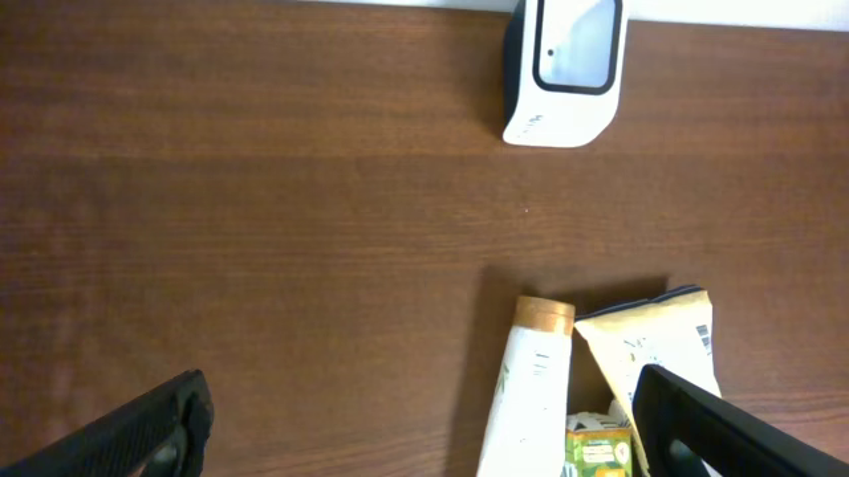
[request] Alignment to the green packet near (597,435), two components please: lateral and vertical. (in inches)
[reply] 5.4 in right / 8.5 in down
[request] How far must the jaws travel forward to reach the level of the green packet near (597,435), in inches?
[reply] 6.5 in
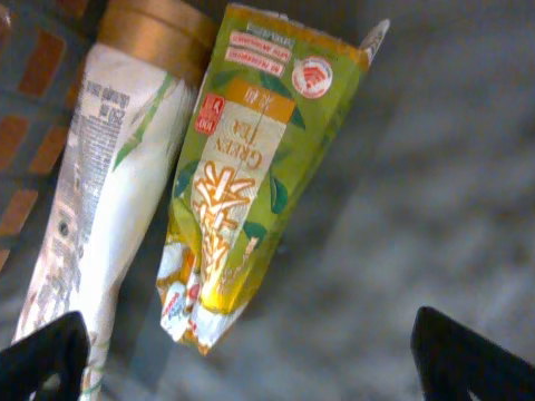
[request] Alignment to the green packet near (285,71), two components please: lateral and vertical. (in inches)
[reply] 0.5 in right / 2.3 in up
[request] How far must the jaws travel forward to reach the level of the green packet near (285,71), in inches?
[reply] 2.2 in
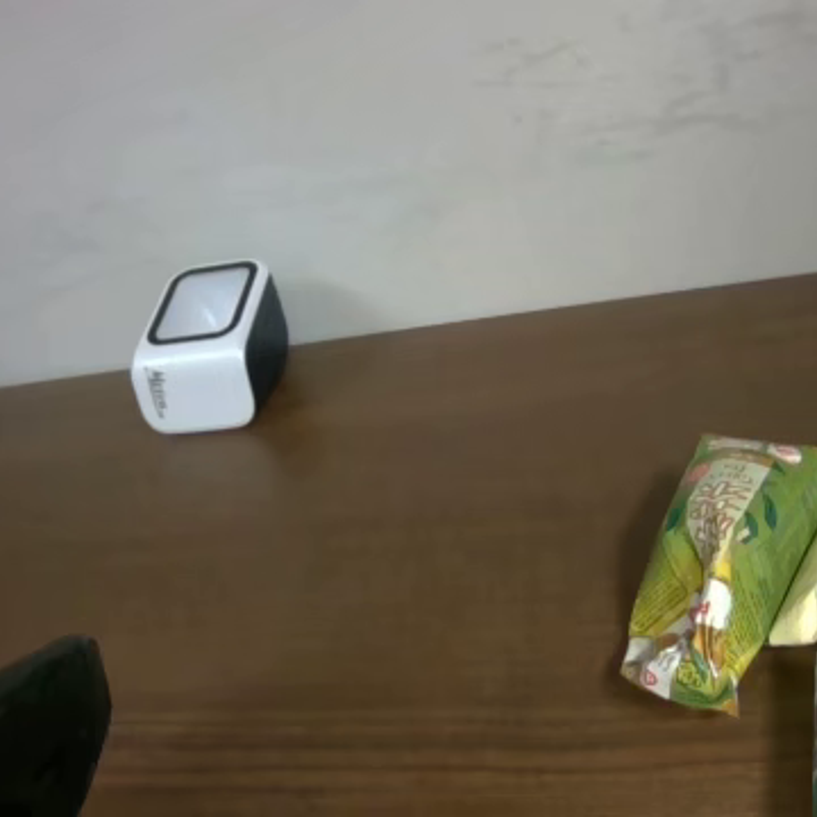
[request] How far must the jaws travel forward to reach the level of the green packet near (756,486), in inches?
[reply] 7.4 in
